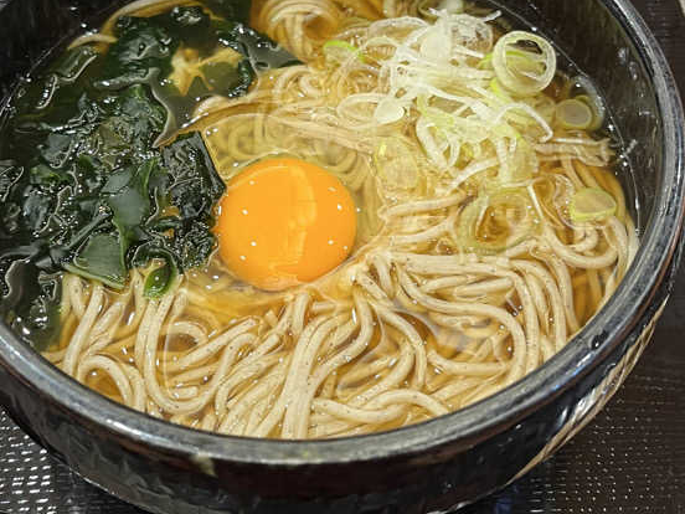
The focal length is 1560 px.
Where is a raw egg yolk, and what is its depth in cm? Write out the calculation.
Position in the image: (284, 224)
Endpoints: (219, 245), (353, 199)
Size in the image = sqrt((353 - 219)^2 + (245 - 199)^2) = 142 px
Physical size: about 3.9 cm
Distance from the camera = focal length * physical size / size in the image = 1560 * 3.9 / 142 = 42.8 cm
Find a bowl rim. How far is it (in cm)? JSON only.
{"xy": [302, 450], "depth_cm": 33.2}
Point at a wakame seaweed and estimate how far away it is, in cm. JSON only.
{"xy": [111, 159], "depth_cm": 44.2}
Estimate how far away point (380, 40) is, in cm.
47.1
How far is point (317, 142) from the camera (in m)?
0.456
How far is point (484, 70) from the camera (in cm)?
45.5
